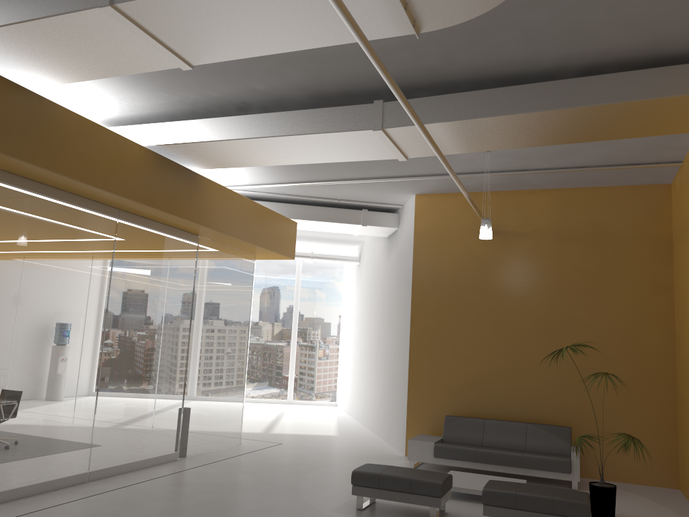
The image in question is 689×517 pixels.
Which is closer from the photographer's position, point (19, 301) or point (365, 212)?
point (19, 301)

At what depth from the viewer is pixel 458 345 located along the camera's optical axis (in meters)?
9.94

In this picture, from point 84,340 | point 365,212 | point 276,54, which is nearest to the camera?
point 276,54

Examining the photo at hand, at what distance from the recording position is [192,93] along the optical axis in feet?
22.4

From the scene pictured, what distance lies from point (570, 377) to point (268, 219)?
547 centimetres

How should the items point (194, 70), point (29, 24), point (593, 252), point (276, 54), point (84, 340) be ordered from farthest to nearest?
point (593, 252) > point (84, 340) > point (194, 70) > point (276, 54) > point (29, 24)

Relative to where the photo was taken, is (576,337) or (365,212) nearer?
(576,337)

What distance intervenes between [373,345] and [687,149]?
754 centimetres

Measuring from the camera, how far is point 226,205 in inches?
349

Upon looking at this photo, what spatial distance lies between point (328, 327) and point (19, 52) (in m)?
13.7

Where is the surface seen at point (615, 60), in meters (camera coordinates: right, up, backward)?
(2.52, 1.84, -5.54)

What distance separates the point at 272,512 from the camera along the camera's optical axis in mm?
6169

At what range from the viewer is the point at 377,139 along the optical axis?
6.57 meters

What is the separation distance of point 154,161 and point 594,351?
696cm

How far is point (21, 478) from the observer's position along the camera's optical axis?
6179mm

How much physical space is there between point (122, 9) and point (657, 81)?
4.55 m

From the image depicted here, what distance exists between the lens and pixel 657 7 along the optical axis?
4696 millimetres

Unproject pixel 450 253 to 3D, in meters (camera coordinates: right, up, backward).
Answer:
(1.82, 0.09, -10.24)

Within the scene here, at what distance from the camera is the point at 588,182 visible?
9366mm

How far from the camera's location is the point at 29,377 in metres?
6.27

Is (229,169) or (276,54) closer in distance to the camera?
(276,54)

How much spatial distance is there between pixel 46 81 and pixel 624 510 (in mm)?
7913

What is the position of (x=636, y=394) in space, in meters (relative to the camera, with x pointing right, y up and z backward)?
(4.34, -2.02, -8.89)
